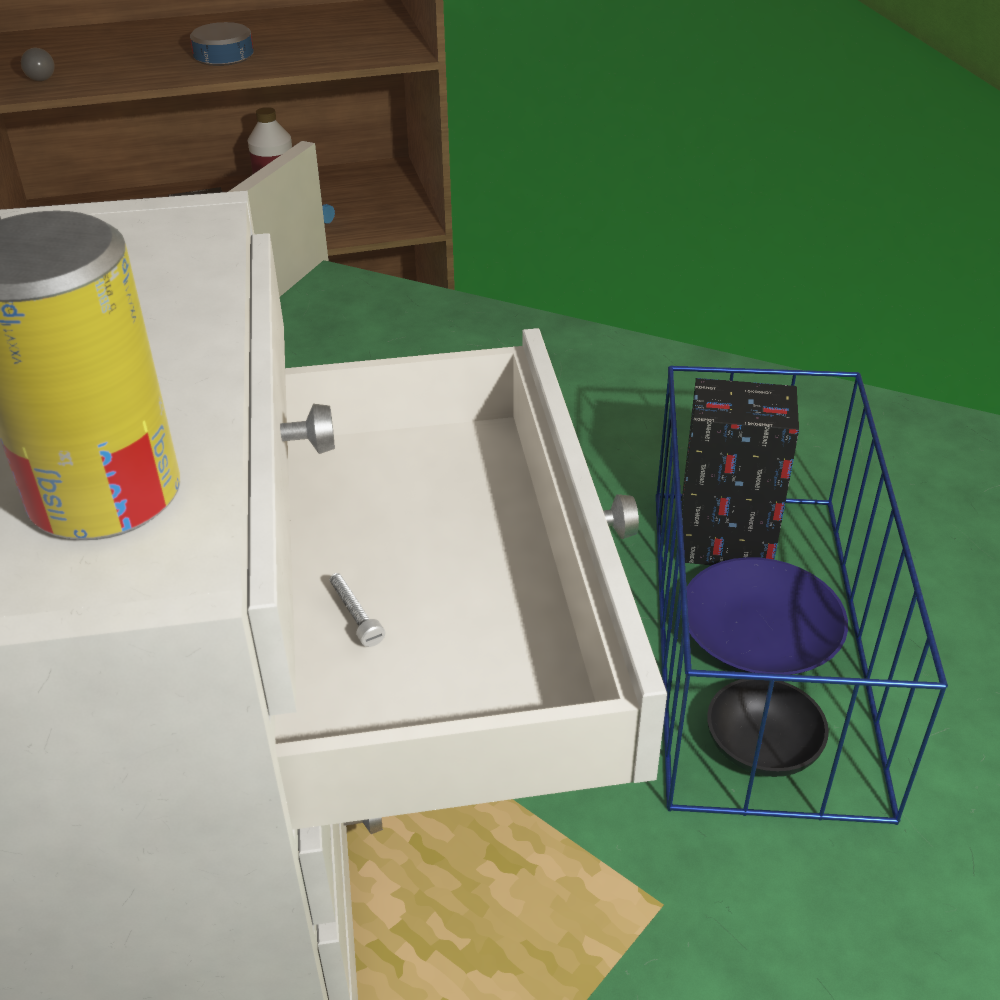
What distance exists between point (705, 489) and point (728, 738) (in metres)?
0.236

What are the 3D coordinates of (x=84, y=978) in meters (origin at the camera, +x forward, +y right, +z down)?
(0.602, -0.213, 0.245)

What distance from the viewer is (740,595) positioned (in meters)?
1.110

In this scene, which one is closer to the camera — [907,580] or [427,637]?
[427,637]

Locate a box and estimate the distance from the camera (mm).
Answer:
[737, 469], 1071 mm

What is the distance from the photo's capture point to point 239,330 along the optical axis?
2.044 feet

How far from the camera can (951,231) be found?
2.964 meters

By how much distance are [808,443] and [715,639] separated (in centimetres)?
33.4

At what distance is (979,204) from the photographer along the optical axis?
3078 mm

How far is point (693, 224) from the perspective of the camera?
118.38 inches

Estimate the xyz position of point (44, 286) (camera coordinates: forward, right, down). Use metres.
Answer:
(0.419, -0.163, -0.076)

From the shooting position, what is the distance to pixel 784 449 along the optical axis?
104.9 centimetres

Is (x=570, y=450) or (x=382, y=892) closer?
(x=570, y=450)

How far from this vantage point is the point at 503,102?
364.9 cm

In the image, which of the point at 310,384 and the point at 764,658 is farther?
the point at 764,658

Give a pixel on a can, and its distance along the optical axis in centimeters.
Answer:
(79, 380), 44.4 centimeters

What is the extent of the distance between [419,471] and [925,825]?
0.489 meters

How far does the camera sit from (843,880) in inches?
34.81

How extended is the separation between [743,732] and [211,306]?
58.4 cm
